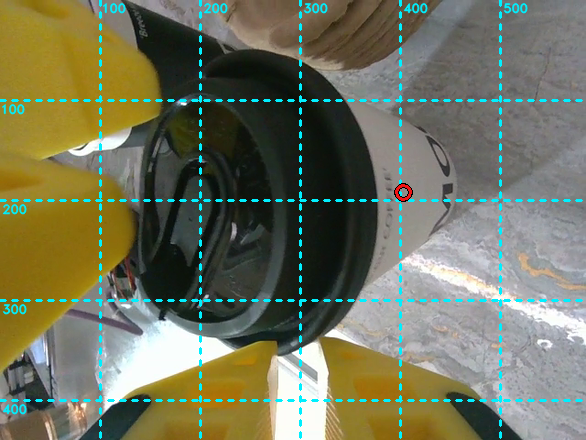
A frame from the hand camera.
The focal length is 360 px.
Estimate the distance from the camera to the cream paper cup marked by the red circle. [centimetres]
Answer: 9.8 centimeters
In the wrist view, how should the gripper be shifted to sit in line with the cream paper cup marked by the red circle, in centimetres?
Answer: right: 2.9 centimeters; up: 3.7 centimeters
